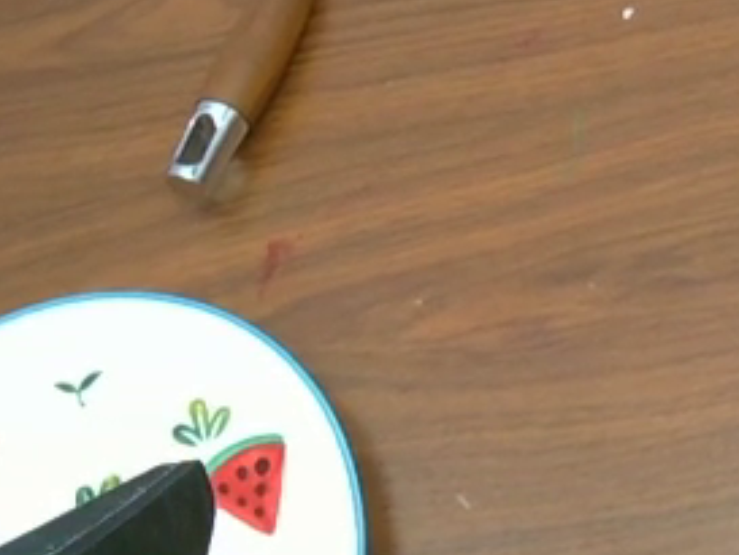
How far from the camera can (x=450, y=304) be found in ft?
1.290

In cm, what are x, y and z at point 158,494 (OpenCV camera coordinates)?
(-2.6, 2.7, 13.7)

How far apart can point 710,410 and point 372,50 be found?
0.213 metres

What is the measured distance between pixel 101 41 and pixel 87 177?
0.072m

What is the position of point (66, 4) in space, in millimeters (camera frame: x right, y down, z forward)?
(-134, -123, 515)

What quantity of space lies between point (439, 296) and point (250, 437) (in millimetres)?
85

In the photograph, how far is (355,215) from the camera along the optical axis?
0.422 m

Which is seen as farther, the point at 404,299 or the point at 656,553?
the point at 404,299

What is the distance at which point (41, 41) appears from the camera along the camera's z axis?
507 mm

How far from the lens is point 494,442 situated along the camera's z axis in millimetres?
364

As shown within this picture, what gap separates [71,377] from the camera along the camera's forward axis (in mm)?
403

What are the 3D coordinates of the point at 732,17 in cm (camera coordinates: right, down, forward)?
(14.9, -10.8, 42.0)

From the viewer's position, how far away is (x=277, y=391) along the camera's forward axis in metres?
0.375

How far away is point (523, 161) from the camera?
0.414 meters

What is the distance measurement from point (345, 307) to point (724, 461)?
15.1 centimetres

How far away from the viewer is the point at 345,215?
42.3 cm

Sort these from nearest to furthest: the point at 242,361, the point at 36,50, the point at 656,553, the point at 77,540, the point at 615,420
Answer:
1. the point at 77,540
2. the point at 656,553
3. the point at 615,420
4. the point at 242,361
5. the point at 36,50

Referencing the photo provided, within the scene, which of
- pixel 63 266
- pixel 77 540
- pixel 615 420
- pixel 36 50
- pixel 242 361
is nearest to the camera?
pixel 77 540

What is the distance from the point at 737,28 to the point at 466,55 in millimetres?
113

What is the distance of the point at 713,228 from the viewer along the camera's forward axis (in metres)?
0.379

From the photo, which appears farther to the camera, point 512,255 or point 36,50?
point 36,50

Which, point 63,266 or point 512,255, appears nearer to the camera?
point 512,255

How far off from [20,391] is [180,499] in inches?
11.18
